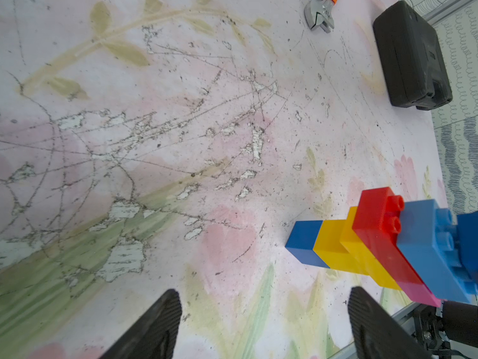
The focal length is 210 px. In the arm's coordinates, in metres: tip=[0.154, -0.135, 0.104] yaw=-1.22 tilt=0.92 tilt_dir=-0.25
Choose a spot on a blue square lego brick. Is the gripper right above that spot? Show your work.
Blue square lego brick: at (304, 234)
Spot straight below the gripper: (193, 273)
Error right in the picture ≈ 0.106 m
Error up in the picture ≈ 0.027 m
Picture right, in the arm's axes = (cos(yaw), sin(yaw)) = (cos(-1.22), sin(-1.22)) = (0.344, -0.939)
Picture up, in the arm's axes = (-sin(yaw), cos(yaw)) = (0.939, 0.344)
Move = error right × picture right + error up × picture up = 0.106 × (0.344, -0.939) + 0.027 × (0.939, 0.344) = (0.062, -0.090) m
Target = tip + move = (0.154, -0.135) + (0.062, -0.090) = (0.216, -0.225) m
Distance to move = √(0.062² + (-0.090)²) = 0.109 m
Lined up (within 0.02 m)? 0.109 ≥ 0.02, so no
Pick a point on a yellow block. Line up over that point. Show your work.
Yellow block: at (329, 248)
Spot straight below the gripper: (193, 273)
Error right in the picture ≈ 0.100 m
Error up in the picture ≈ 0.015 m
Picture right, in the arm's axes = (cos(yaw), sin(yaw)) = (cos(-1.22), sin(-1.22)) = (0.344, -0.939)
Picture up, in the arm's axes = (-sin(yaw), cos(yaw)) = (0.939, 0.344)
Move = error right × picture right + error up × picture up = 0.100 × (0.344, -0.939) + 0.015 × (0.939, 0.344) = (0.048, -0.089) m
Target = tip + move = (0.154, -0.135) + (0.048, -0.089) = (0.202, -0.224) m
Distance to move = √(0.048² + (-0.089)²) = 0.101 m
Lined up before the move (within 0.02 m)? 0.101 ≥ 0.02, so no
